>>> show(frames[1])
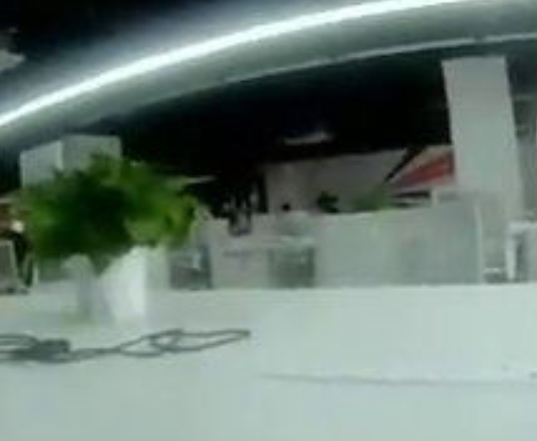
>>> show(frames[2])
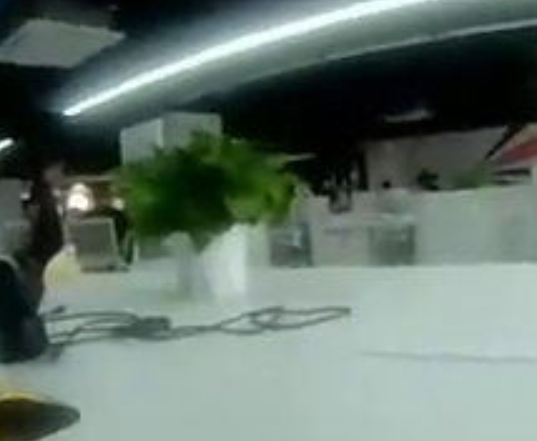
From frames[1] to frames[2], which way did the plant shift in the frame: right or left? right
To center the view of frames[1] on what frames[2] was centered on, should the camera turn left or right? left
